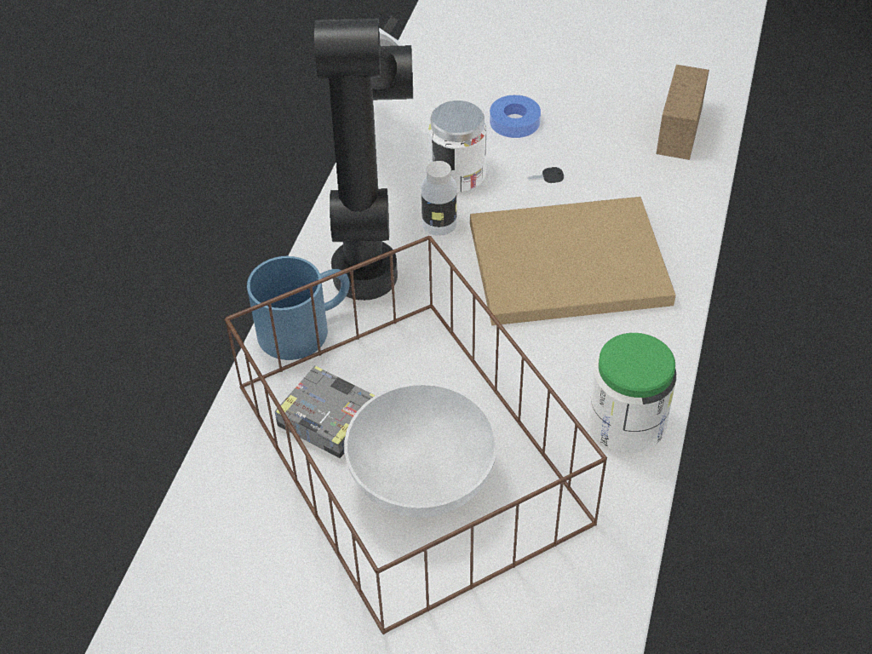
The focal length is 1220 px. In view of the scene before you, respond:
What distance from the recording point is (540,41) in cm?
181.4

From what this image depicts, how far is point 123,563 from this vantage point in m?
1.937

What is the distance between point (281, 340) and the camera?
4.555 feet

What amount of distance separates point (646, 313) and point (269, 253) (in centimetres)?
110.6

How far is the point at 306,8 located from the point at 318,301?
5.686ft

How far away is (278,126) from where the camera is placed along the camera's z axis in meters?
2.642

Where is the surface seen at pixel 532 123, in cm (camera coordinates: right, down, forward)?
(13.2, -27.7, 166.1)

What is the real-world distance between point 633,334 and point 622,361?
40 mm

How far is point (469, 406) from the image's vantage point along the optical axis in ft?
4.264

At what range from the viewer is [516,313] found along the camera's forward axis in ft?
4.703

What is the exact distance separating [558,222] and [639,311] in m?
0.161

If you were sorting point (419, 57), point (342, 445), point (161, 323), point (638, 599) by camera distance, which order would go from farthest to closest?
point (161, 323) → point (419, 57) → point (342, 445) → point (638, 599)

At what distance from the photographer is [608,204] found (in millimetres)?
1549

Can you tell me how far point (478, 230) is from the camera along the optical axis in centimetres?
152.2

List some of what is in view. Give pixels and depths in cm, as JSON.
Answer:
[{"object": "jar", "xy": [632, 392], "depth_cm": 124.2}, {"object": "box", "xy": [682, 111], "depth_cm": 159.3}]

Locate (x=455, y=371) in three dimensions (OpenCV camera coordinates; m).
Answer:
(0.022, 0.051, 1.400)

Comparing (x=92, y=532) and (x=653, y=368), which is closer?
(x=653, y=368)

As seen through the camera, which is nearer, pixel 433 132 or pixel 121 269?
pixel 433 132
